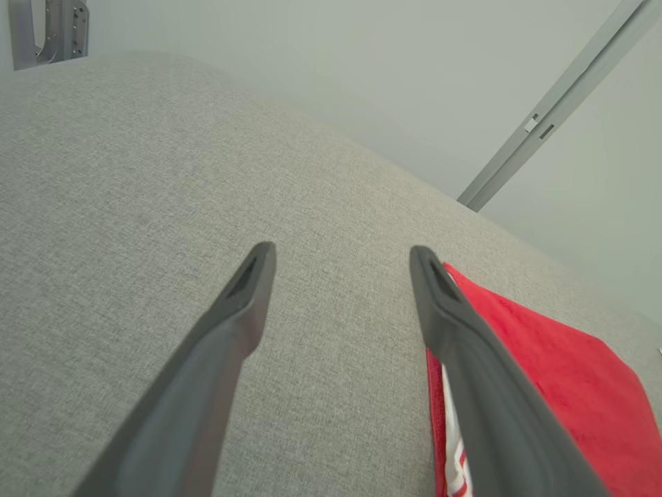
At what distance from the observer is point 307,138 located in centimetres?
38.1

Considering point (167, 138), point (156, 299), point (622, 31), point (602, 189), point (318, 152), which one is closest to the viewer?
point (156, 299)

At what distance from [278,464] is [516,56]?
709mm

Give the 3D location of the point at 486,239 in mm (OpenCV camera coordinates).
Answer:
(190, -11, 408)

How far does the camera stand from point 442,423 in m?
0.208

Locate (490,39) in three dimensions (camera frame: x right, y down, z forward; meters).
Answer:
(0.280, -0.366, 0.567)

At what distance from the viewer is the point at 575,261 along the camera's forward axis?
0.831m

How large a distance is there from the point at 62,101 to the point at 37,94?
0.017m

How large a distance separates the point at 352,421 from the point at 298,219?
0.151 metres

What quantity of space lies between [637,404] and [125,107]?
53.6cm

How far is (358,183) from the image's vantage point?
361 millimetres

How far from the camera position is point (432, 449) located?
19.7 centimetres

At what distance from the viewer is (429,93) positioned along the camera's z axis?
25.18 inches

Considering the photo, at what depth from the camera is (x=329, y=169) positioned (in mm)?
354

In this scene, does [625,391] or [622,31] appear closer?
[625,391]

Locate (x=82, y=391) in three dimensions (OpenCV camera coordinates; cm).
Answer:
(-11.0, 6.3, 14.7)

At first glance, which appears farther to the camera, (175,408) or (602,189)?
(602,189)

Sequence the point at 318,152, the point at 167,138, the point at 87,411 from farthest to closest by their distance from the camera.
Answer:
the point at 318,152 → the point at 167,138 → the point at 87,411

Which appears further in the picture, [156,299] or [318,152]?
[318,152]

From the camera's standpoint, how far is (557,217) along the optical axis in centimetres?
77.9

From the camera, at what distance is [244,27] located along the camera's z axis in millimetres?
600

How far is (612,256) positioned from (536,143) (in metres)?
0.366

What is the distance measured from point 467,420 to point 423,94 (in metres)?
0.680
